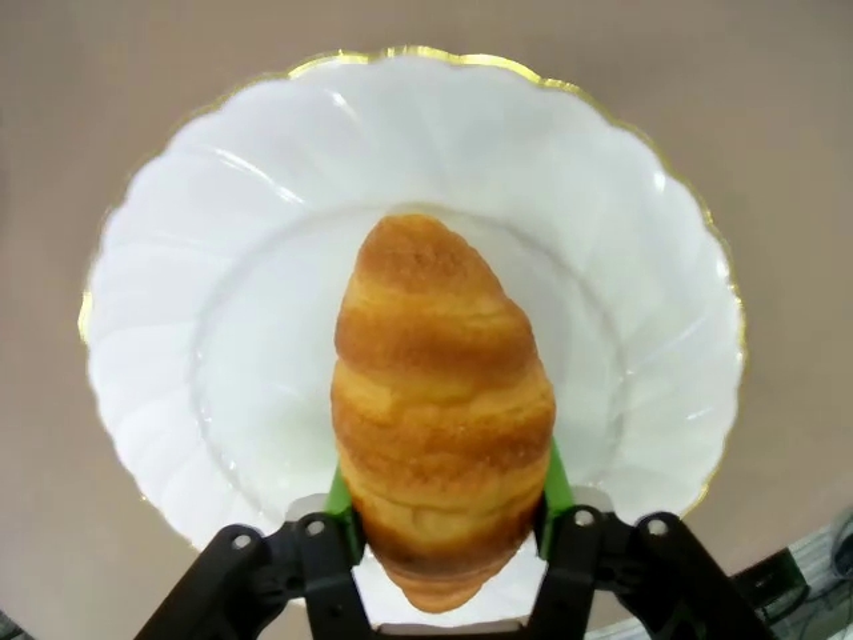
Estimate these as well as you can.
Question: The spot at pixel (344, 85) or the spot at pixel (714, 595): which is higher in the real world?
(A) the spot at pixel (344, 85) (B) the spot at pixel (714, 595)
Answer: (B)

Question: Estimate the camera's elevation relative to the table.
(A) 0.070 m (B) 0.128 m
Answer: (B)

